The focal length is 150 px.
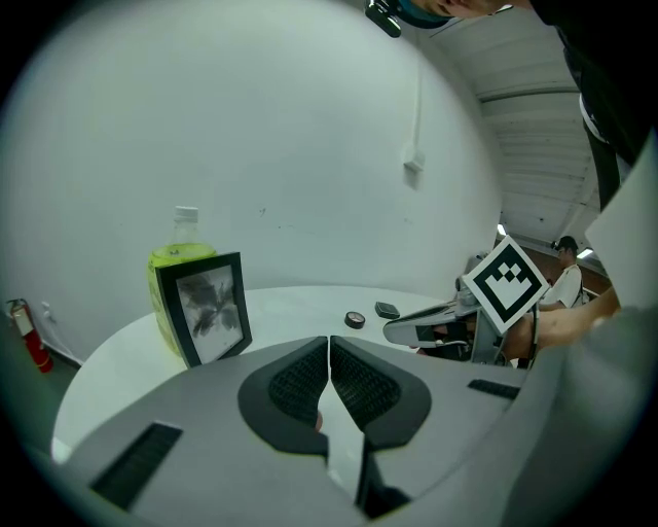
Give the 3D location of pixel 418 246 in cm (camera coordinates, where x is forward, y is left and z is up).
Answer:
(73.7, -47.2, 7.5)

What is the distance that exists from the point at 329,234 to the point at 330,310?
256mm

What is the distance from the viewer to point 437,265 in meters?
0.866

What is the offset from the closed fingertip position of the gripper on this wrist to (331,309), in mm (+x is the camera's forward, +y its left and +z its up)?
(306, -2, -80)

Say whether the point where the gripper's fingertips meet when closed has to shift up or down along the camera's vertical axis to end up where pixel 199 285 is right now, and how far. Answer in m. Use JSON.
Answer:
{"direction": "up", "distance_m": 0.024}

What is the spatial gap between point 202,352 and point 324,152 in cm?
56.9

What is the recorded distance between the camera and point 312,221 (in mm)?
494

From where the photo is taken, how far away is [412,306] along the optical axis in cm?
54.9

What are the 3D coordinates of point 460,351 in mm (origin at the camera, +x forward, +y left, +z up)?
(128, -148, -102)

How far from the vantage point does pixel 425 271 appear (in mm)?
820

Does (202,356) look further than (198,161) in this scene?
No

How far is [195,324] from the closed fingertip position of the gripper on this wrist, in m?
0.169

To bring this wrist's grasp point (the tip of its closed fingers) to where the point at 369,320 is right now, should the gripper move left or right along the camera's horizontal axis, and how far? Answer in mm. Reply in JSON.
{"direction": "right", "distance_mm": 105}

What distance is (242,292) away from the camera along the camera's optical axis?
0.222 metres

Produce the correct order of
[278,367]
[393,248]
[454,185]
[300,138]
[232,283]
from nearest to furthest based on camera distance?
[278,367]
[232,283]
[300,138]
[393,248]
[454,185]

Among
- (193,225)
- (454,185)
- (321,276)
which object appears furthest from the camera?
(454,185)

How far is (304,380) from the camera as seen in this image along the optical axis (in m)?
0.077

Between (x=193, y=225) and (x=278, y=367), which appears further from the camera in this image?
(x=193, y=225)

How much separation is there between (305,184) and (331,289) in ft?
1.185

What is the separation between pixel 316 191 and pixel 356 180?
0.515ft

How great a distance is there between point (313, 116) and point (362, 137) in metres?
0.190

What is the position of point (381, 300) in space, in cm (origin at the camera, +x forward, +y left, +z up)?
(54.8, -20.0, -14.5)

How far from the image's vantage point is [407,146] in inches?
21.36

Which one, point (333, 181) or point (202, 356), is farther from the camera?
point (333, 181)

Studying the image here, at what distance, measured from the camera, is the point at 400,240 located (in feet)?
2.196

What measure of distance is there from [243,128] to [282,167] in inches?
6.65

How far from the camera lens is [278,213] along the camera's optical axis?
0.447 metres
